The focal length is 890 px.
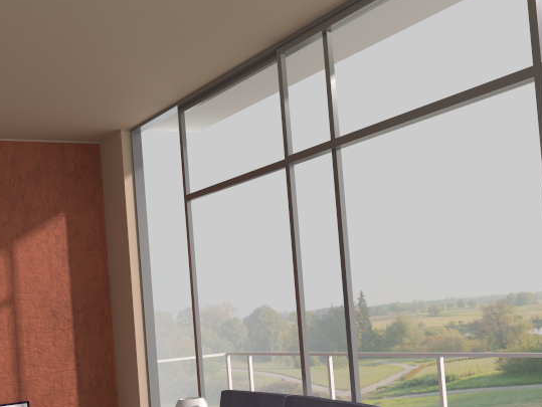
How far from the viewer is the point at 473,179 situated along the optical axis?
79.3 feet

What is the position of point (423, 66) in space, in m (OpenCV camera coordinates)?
(4.24, -3.78, 24.75)

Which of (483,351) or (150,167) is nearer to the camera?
(483,351)

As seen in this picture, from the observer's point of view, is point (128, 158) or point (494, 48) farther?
point (494, 48)

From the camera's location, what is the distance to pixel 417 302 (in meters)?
24.1

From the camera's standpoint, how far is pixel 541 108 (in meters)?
3.84

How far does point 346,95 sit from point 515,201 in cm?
552

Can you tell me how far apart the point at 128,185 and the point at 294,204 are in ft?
9.07

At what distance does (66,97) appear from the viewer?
6920 millimetres

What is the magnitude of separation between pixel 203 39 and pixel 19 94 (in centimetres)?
178

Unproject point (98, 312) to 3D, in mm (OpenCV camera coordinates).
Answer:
(-1599, 1013, 8391)

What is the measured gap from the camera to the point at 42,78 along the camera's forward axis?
6.36 m

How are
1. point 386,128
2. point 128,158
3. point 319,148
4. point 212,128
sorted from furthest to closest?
1. point 212,128
2. point 128,158
3. point 319,148
4. point 386,128

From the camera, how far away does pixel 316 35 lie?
18.0 feet

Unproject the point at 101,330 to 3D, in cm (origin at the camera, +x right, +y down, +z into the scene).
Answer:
(-157, 118, 838)

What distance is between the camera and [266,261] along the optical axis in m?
25.0

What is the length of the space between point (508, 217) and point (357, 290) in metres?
4.59

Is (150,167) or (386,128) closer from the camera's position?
(386,128)

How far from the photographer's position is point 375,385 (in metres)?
24.1

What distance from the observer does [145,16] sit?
5208 mm

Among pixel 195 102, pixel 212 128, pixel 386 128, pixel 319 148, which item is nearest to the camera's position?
pixel 386 128

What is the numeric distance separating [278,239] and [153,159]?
4.29 meters

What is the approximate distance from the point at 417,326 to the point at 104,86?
18607mm
